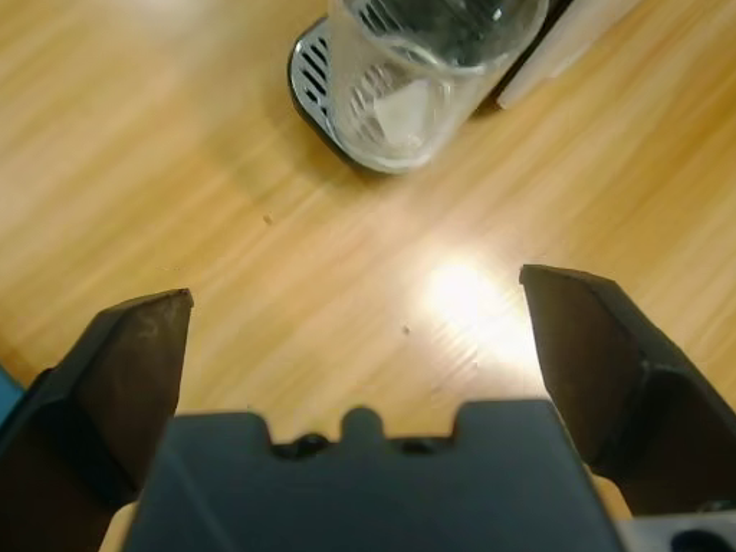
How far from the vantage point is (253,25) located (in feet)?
0.832

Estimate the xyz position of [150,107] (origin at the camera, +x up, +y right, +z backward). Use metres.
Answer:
(0.090, -0.117, -0.235)

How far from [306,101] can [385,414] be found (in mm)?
168

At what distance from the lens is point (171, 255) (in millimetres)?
223

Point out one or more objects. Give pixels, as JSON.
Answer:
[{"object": "glass", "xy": [437, 49]}]

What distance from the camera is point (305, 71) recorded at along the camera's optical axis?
0.226m

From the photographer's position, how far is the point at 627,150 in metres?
0.282

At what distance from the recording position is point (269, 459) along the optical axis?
1.93 inches

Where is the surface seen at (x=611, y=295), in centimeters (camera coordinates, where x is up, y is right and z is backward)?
(-0.4, 5.0, -9.1)

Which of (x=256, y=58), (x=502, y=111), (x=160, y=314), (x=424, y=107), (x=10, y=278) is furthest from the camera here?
(x=502, y=111)

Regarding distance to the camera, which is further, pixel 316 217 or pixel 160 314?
pixel 316 217

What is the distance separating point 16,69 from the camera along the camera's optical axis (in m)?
0.226

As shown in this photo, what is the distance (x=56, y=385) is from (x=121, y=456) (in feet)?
0.065

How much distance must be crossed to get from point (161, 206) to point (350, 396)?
0.468ft

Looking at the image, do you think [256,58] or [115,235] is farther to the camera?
[256,58]

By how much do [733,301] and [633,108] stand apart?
137 mm

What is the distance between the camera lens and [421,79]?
0.154 metres

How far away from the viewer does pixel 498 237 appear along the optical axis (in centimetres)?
25.7
